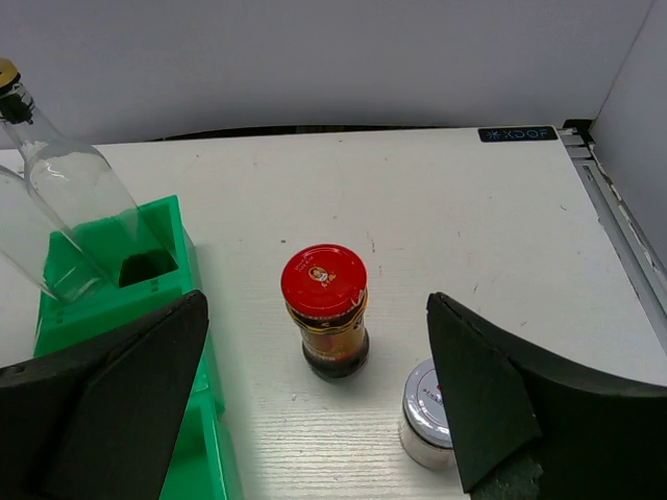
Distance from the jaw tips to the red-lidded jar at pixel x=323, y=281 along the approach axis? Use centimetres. About 9.8 centimetres
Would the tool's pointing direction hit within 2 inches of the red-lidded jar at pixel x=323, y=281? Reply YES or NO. NO
